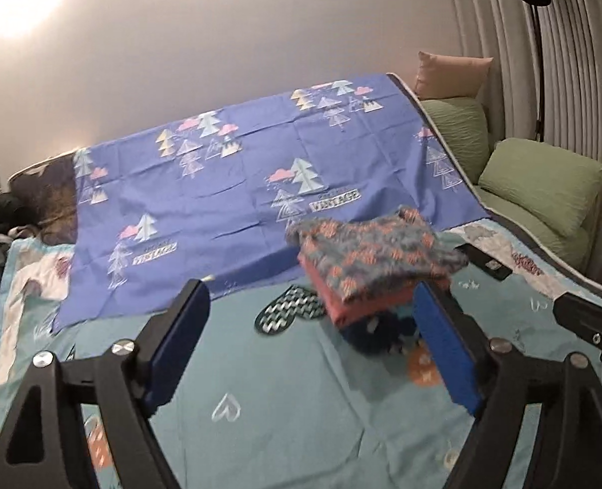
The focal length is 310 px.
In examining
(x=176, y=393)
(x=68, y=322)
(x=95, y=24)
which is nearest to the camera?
(x=176, y=393)

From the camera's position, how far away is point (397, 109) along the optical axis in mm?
1121

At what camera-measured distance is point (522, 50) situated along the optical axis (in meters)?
0.874

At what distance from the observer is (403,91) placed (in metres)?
1.158

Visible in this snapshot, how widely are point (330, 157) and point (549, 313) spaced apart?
846 millimetres

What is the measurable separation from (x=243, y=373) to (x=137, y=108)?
1.215 meters

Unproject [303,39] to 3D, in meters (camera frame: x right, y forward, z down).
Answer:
(0.006, 1.124, -0.884)

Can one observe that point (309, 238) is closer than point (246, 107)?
Yes

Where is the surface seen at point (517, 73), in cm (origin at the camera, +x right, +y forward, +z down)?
(96.6, 95.5, -72.5)

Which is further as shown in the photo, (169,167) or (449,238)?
(169,167)

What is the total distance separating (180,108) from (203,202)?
506 mm

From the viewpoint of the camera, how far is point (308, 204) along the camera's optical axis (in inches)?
36.66

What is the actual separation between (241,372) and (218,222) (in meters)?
0.568

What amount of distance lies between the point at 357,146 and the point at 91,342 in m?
1.034

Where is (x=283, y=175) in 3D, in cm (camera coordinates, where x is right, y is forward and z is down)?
(-6.0, 101.0, -22.8)

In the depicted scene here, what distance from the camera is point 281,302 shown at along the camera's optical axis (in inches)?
22.95

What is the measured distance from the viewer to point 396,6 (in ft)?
3.596

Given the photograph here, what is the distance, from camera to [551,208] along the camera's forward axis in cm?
76.2

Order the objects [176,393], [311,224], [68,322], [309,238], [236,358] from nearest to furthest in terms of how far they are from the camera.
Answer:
[176,393]
[236,358]
[309,238]
[311,224]
[68,322]

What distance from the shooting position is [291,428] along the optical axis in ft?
1.093

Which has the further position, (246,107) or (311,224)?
(246,107)

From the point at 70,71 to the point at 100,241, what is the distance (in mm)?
871

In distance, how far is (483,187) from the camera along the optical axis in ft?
3.685
